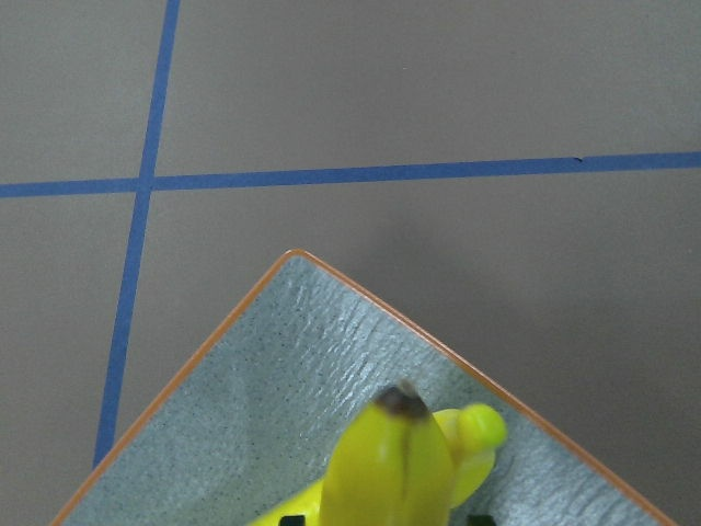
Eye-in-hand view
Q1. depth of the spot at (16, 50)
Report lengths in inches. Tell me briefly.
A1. The spot at (16, 50) sits about 15.1 inches away.

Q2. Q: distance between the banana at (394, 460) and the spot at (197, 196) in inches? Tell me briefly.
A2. My estimate is 9.1 inches.

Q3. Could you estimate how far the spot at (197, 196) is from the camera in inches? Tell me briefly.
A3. Its depth is about 12.8 inches.

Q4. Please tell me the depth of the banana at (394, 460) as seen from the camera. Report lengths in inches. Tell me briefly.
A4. I'd estimate 5.9 inches.

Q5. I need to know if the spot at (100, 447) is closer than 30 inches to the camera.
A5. Yes.

